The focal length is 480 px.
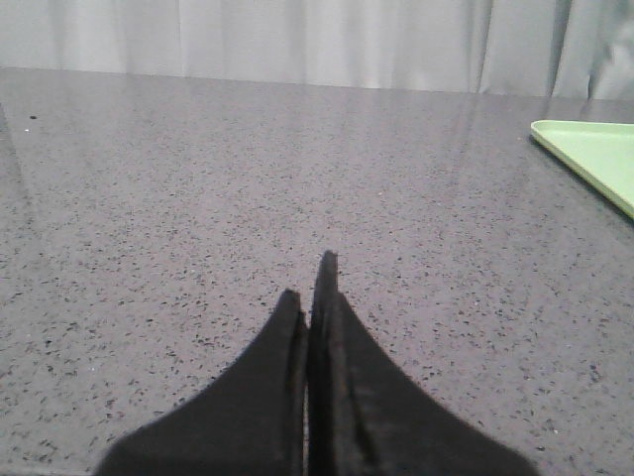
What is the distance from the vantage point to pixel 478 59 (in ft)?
2.332

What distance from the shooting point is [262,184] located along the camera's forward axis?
380 millimetres

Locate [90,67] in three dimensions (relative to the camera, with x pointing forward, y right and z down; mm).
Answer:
(727, -337, -219)

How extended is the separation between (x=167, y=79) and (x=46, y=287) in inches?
20.67

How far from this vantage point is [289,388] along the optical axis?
79 millimetres

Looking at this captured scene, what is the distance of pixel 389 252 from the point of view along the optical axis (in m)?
0.296

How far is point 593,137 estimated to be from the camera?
53.0 centimetres

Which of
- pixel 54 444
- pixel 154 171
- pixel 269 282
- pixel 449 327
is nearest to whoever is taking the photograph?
pixel 54 444

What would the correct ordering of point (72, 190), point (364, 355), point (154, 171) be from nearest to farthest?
1. point (364, 355)
2. point (72, 190)
3. point (154, 171)

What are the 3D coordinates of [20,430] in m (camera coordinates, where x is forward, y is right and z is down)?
(0.173, -0.106, 0.076)

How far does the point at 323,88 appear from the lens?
70.9 cm

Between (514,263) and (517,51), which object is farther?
(517,51)

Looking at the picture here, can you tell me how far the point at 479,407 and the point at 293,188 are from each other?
0.224 metres

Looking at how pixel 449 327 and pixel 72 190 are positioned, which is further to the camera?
pixel 72 190

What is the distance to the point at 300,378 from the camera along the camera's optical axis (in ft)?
0.303

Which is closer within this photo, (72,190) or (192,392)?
(192,392)

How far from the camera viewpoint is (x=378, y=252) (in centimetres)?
29.5

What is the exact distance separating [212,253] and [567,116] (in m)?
0.527

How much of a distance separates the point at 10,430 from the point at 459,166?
376 millimetres

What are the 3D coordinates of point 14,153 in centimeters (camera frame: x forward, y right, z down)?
(41.7, -25.8, -5.3)

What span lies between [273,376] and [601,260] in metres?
0.284

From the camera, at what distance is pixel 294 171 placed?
41.1 cm

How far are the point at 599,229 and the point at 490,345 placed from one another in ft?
0.549
